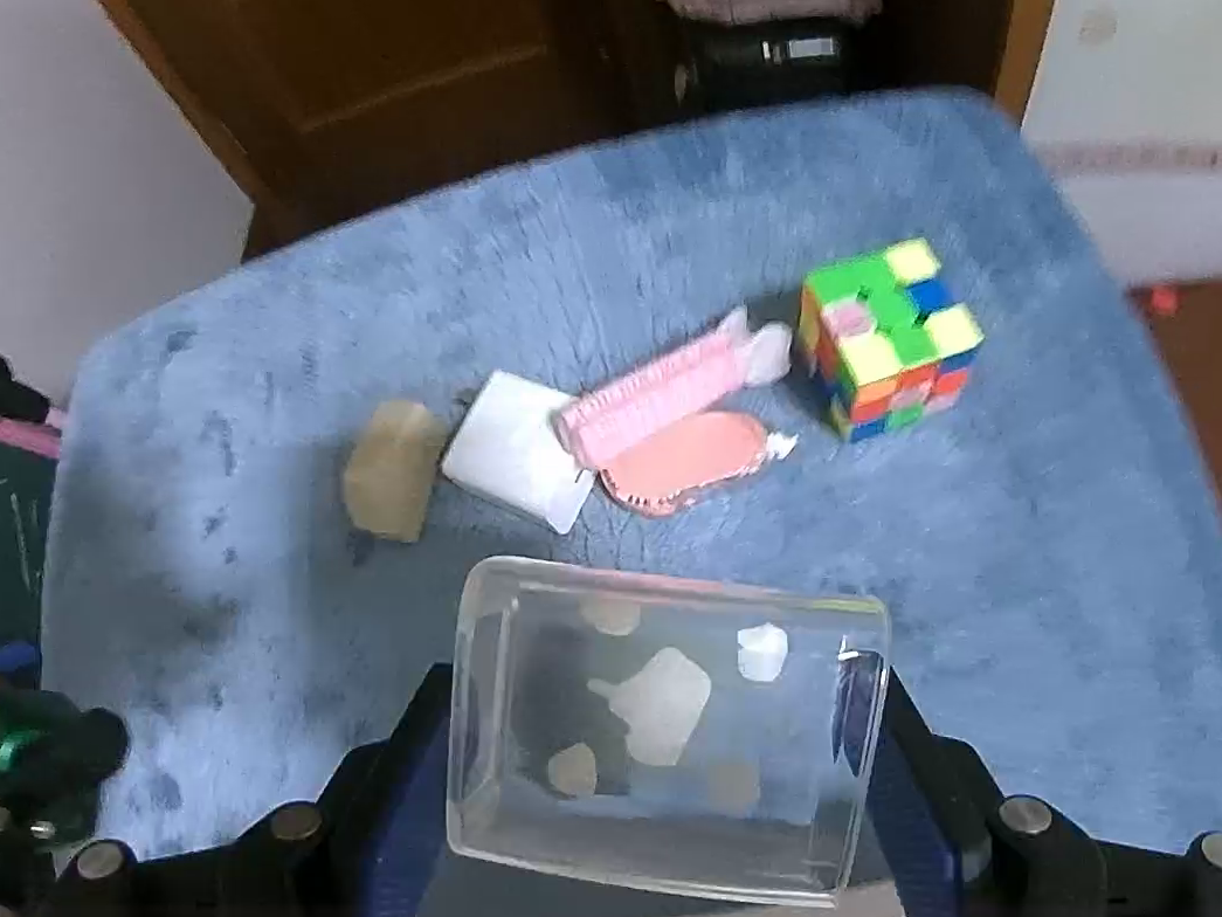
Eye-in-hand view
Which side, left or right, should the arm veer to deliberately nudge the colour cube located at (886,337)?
right
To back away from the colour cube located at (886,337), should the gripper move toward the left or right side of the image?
left
